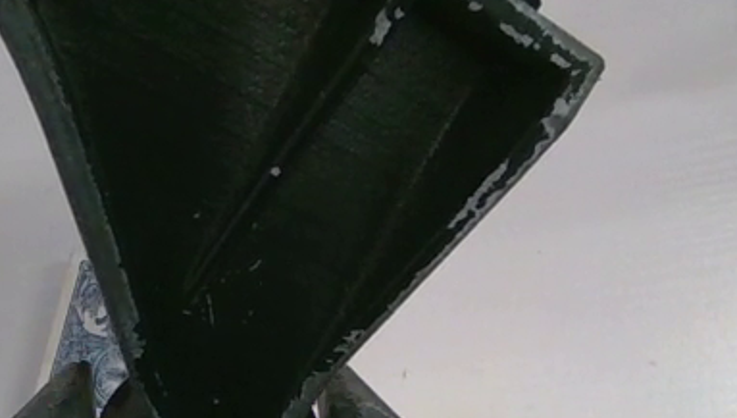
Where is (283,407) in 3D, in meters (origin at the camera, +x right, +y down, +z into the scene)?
(-0.012, 0.028, 0.114)

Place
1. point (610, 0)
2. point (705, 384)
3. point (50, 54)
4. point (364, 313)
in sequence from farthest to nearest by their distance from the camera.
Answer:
point (610, 0)
point (705, 384)
point (364, 313)
point (50, 54)

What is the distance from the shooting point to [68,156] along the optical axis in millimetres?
91

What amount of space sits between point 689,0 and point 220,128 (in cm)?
27.3

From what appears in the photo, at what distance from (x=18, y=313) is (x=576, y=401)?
0.212 meters

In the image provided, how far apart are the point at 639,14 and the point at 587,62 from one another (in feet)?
0.818

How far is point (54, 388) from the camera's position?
0.119 m

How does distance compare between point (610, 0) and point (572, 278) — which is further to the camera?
point (610, 0)

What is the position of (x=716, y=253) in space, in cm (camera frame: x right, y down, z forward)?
(11.1, 1.6, 29.2)

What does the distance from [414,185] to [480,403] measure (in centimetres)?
19.6

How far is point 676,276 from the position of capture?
0.955ft

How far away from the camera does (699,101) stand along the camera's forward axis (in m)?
0.313

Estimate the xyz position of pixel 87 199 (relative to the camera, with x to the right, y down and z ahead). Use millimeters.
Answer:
(-33, -1, 94)

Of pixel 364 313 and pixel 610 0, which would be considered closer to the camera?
pixel 364 313

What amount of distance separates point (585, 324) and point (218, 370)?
20.2cm

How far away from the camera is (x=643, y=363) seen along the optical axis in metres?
0.282

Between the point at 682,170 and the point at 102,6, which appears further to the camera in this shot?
the point at 682,170

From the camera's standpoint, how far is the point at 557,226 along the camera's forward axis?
11.89 inches

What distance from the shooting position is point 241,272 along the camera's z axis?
0.337 feet

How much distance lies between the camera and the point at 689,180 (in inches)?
11.91

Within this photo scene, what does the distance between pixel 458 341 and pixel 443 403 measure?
22mm

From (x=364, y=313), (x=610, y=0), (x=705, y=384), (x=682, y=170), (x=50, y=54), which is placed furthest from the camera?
(x=610, y=0)

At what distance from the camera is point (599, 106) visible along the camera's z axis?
0.316 metres
